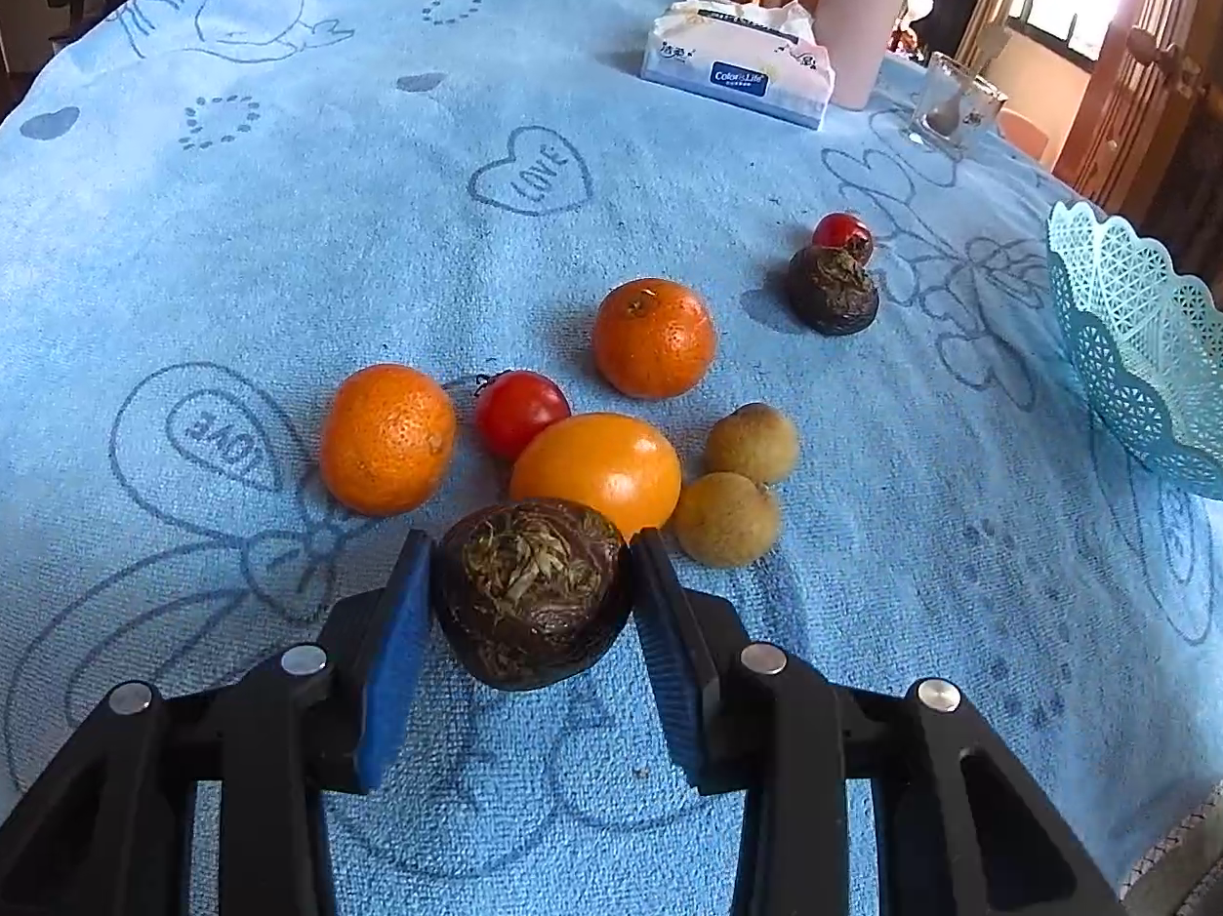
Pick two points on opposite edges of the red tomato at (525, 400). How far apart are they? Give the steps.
True size ≈ 2.4 cm
Edges: (481, 436), (551, 381)
Size in the image = √((551 − 481)² + (436 − 381)²) = 89 px
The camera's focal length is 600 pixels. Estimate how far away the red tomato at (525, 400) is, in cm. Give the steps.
Depth = focal length × true size / size in the image = 600 × 2.4 / 89 = 16.2 cm
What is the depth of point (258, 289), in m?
0.208
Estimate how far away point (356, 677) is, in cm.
7.2
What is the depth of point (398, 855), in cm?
9.8
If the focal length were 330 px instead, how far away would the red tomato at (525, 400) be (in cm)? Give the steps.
Depth = focal length × true size / size in the image = 330 × 2.4 / 89 = 8.9 cm
